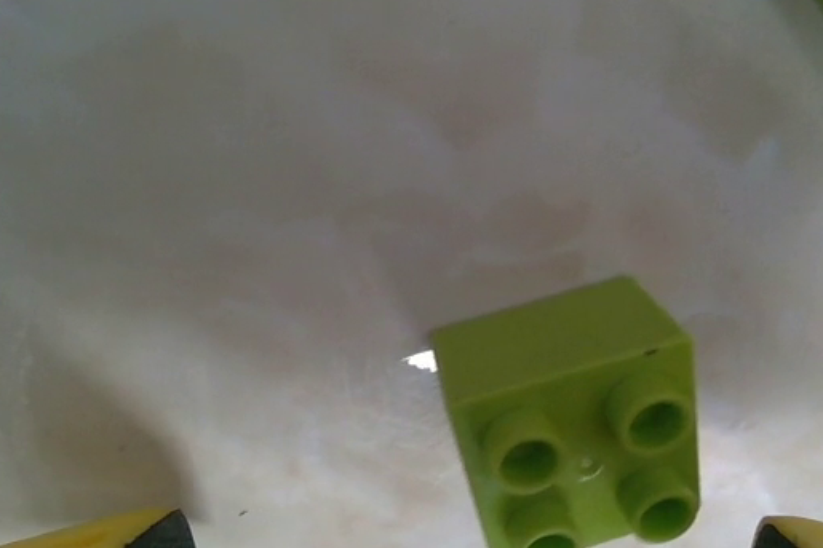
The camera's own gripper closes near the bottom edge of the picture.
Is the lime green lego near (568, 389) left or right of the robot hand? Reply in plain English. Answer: Confirmed: right.
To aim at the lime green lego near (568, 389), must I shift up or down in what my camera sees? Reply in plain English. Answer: It has to go up to point at the lime green lego near (568, 389).
